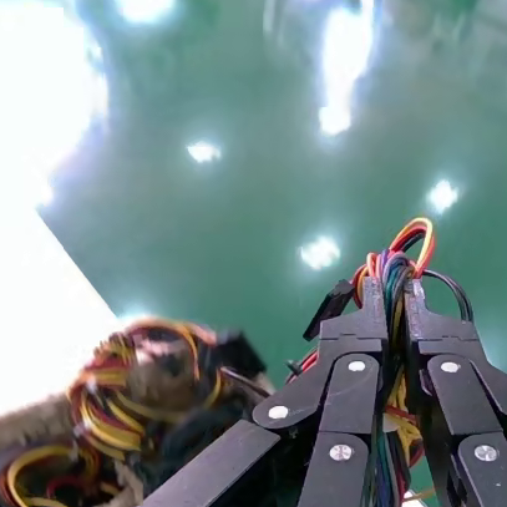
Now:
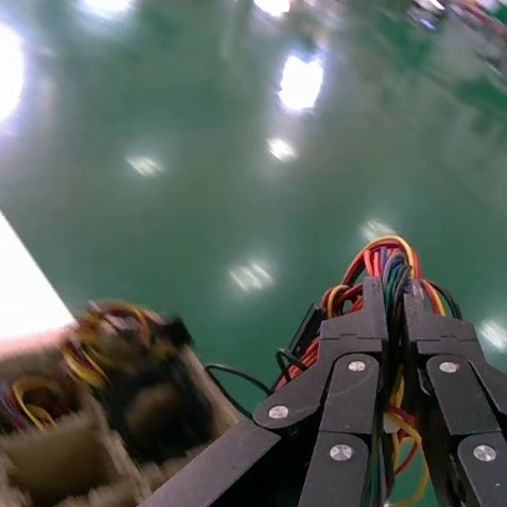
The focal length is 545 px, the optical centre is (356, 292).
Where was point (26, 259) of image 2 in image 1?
[62, 267]
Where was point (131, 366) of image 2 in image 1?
[181, 415]
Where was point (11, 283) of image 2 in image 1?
[45, 298]
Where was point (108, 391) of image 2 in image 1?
[148, 459]
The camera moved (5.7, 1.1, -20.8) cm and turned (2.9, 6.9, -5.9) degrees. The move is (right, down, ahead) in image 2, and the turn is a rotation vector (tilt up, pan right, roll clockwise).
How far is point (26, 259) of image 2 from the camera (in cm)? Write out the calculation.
In image 1: (62, 267)
Lens distortion: small
With the camera's turn undone = (62, 267) rotated by (-2.9, -6.9, 5.9) degrees = (-25, 258)
Shift in x = -25 - 26 = -51 px
Pixels from centre = -25 - 356 = -381 px
Depth = (focal length * move right - pixels from centre * move ahead) / shift = (545 * 5.7 - (-381) * (-20.8)) / (-51) = (3106.5 - 7924.8) / (-51) = -4818.3 / (-51) = 94.5 cm
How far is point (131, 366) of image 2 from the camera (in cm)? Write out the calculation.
In image 1: (181, 415)
Lens distortion: small
With the camera's turn undone = (181, 415) rotated by (-2.9, -6.9, 5.9) degrees = (88, 428)
Shift in y = 428 - 366 = 62 px
Pixels from centre = 428 - 292 = 136 px
Depth = (focal length * move down - pixels from centre * move ahead) / shift = (545 * 1.1 - 136 * (-20.8)) / 62 = (599.5 - (-2828.8)) / 62 = 3428.3 / 62 = 55.3 cm
